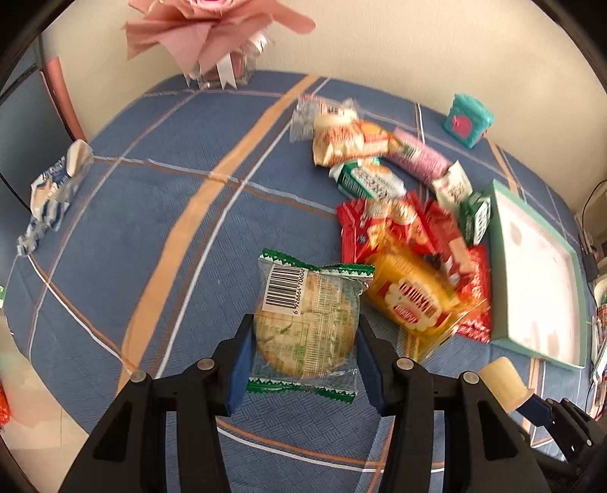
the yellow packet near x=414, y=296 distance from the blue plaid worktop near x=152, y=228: 24.3 centimetres
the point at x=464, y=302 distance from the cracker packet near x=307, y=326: 12.6 centimetres
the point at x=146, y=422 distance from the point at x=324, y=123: 30.2 centimetres
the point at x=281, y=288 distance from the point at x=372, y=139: 19.8 centimetres
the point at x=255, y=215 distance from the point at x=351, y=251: 9.7 centimetres
